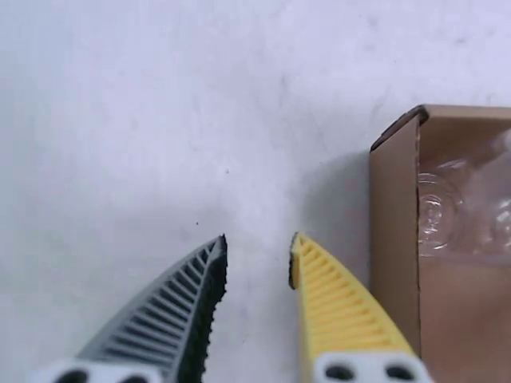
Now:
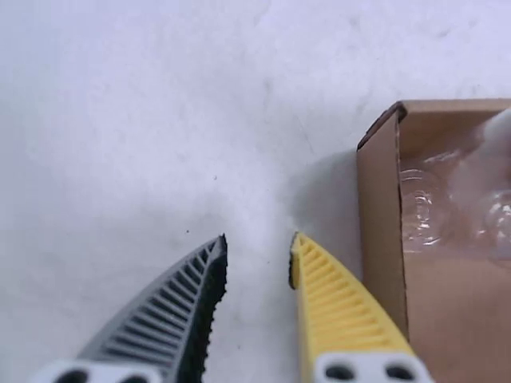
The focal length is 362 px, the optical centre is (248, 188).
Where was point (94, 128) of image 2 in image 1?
[107, 116]
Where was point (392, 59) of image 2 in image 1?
[409, 62]
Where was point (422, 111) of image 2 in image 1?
[445, 116]
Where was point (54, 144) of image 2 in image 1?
[66, 130]
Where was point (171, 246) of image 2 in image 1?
[180, 239]
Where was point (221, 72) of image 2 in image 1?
[237, 66]
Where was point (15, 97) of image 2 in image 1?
[28, 81]
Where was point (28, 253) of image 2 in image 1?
[34, 239]
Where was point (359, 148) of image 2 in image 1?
[373, 149]
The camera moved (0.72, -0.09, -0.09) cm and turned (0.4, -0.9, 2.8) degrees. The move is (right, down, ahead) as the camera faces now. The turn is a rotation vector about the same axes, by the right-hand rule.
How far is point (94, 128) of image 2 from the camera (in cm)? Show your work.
In image 1: (107, 116)
Lens distortion: small
Without the rotation = (107, 116) rotated by (-0.4, 0.9, -2.8) degrees = (110, 126)
Disparity in x = 110 - 94 = 16 px
Pixels from centre = 110 - 248 = -138 px
Depth = (focal length * move right - pixels from centre * move ahead) / disparity = (362 * 0.72 - (-138) * (-0.09)) / 16 = (260.64 - 12.42) / 16 = 248.22 / 16 = 15.5 cm
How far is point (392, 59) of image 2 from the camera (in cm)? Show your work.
In image 1: (409, 62)
Lens distortion: small
Without the rotation = (409, 62) rotated by (-0.4, 0.9, -2.8) degrees = (409, 56)
Disparity in x = 409 - 392 = 17 px
Pixels from centre = 409 - 248 = 161 px
Depth = (focal length * move right - pixels from centre * move ahead) / disparity = (362 * 0.72 - 161 * (-0.09)) / 17 = (260.64 - (-14.49)) / 17 = 275.13 / 17 = 16.2 cm
